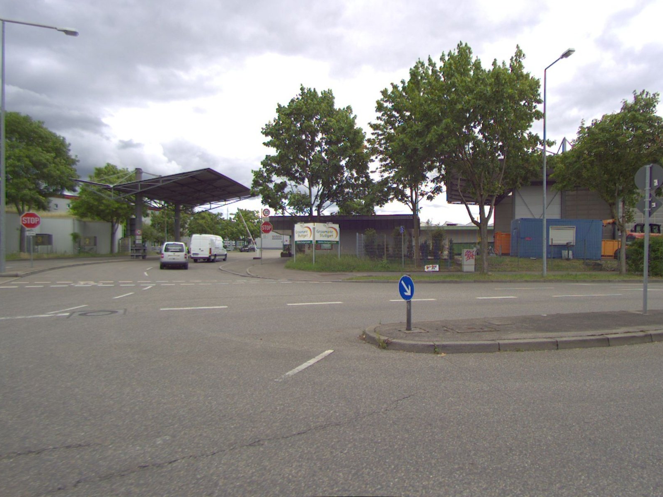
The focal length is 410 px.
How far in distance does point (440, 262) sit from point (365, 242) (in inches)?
252

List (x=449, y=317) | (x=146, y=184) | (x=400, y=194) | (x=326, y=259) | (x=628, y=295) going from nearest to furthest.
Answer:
(x=449, y=317) < (x=628, y=295) < (x=326, y=259) < (x=400, y=194) < (x=146, y=184)

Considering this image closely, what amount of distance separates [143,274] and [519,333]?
1847 centimetres

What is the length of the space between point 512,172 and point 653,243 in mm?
9315

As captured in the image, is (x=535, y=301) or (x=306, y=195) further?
(x=306, y=195)

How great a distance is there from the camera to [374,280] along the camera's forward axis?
1860 centimetres

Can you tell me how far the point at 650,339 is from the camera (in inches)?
257

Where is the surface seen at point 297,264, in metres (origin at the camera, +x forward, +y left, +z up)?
(26.43, 2.14, -1.01)

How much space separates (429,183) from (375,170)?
4.05m

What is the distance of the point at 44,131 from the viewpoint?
40493 mm

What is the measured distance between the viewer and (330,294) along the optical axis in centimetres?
1204

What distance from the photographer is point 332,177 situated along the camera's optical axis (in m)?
31.6

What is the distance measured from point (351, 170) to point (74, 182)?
93.5 feet

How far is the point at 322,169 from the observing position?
99.1 ft

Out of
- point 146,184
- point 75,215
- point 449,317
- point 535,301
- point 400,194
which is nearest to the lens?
point 449,317

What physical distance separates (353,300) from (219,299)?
3476 mm

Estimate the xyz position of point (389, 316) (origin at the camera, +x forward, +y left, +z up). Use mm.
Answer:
(8513, -1224, -1372)

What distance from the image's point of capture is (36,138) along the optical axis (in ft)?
133

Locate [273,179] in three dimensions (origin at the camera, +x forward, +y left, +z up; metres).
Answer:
(35.45, 4.93, 5.70)

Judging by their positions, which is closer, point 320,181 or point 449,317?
point 449,317

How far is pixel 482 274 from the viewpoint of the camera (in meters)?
21.0

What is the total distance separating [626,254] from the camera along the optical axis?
81.0 ft

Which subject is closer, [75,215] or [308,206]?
[308,206]
